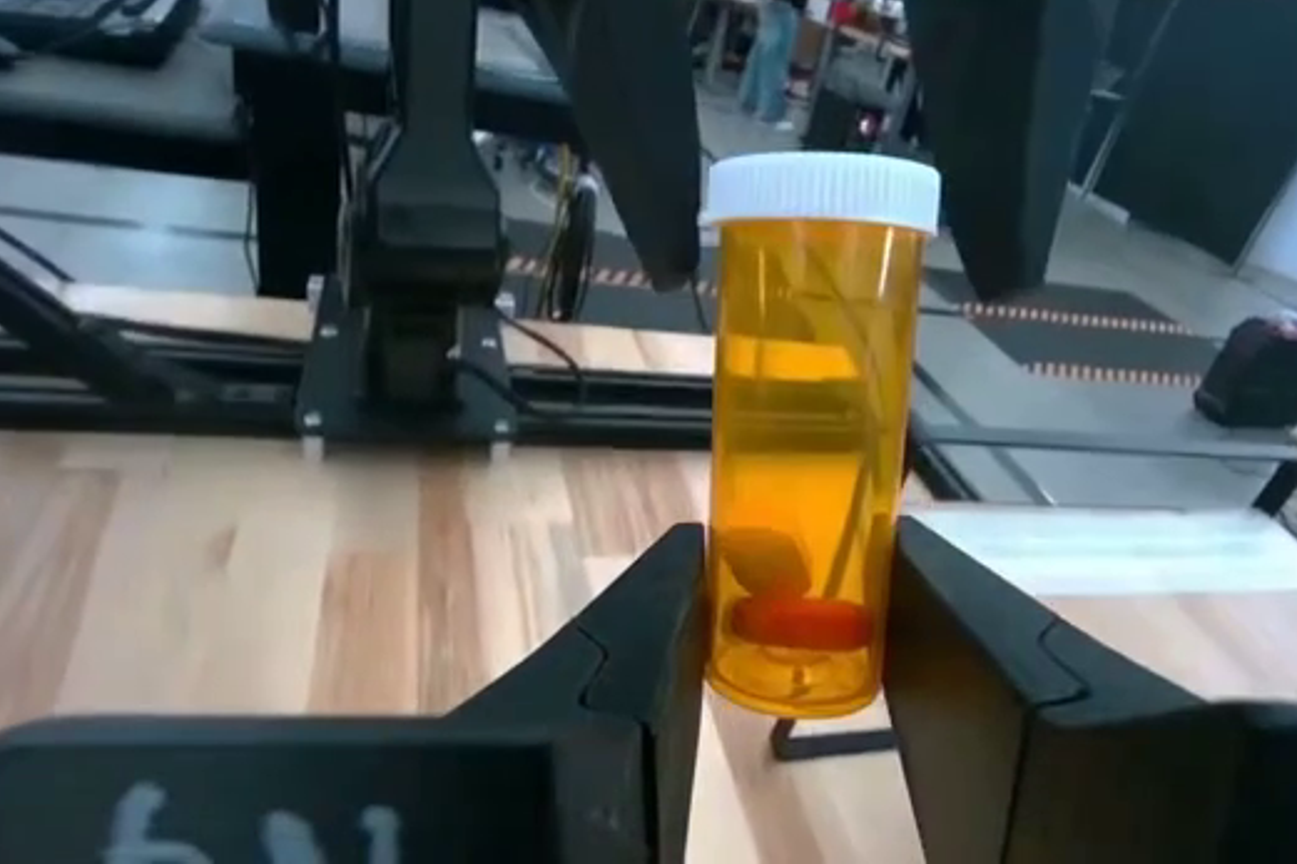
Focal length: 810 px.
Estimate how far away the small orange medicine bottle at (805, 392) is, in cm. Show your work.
Physical span ≈ 6.3 cm
Edge pixels: (776, 713), (827, 152)
Span in pixels = √((827 − 776)² + (713 − 152)²) = 563 px
Distance from the camera = focal length × physical span / span in pixels = 810 × 6.3 / 563 = 9.1 cm
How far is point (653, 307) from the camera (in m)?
2.72
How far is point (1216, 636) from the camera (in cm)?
27.7
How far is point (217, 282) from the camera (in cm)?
229.8
